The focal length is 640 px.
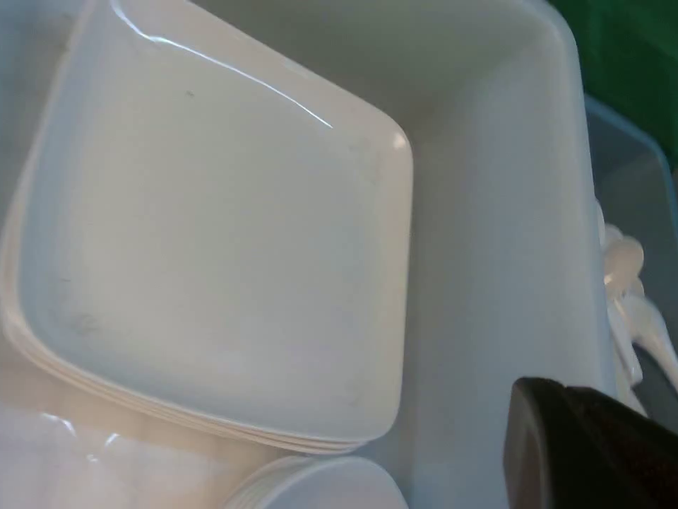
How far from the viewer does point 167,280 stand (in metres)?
0.358

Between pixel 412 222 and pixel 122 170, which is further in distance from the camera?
pixel 412 222

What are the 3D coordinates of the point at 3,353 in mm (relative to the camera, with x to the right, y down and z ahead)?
(-172, 51, 323)

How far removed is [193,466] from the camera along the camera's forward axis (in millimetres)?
362

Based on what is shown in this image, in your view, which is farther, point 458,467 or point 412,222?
point 412,222

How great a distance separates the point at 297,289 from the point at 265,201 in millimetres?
61

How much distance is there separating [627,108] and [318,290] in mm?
372

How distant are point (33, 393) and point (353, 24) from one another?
0.316 metres

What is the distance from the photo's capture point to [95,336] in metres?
0.314

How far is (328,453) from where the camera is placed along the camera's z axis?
14.23 inches

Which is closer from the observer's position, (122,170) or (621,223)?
(122,170)

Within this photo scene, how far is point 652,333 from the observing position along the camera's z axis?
1.896ft

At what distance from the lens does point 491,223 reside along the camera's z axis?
45.7cm

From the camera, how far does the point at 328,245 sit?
1.405ft

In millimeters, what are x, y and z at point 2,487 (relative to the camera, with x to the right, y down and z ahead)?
(-163, 113, 306)

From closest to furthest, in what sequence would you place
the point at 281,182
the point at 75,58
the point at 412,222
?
the point at 75,58, the point at 281,182, the point at 412,222

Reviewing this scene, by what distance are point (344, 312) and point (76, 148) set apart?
0.187 meters

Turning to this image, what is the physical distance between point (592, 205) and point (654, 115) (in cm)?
24.9

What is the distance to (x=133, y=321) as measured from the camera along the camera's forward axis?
335 mm

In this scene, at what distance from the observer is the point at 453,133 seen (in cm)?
51.2

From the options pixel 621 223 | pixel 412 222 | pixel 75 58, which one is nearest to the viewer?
pixel 75 58

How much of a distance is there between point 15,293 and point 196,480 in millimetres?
148

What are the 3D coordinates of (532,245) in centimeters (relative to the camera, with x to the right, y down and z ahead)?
(12.7, -0.6, 42.5)
